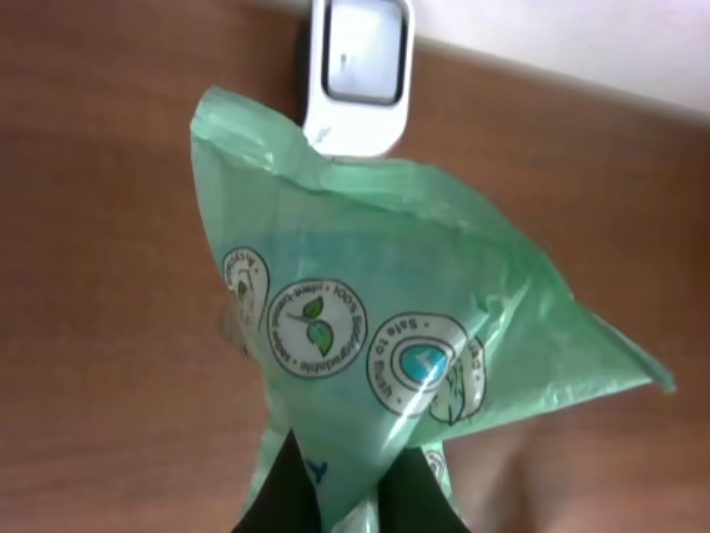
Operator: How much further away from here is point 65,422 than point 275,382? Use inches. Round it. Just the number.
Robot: 10
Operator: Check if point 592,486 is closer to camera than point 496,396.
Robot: No
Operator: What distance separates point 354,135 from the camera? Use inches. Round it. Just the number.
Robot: 16
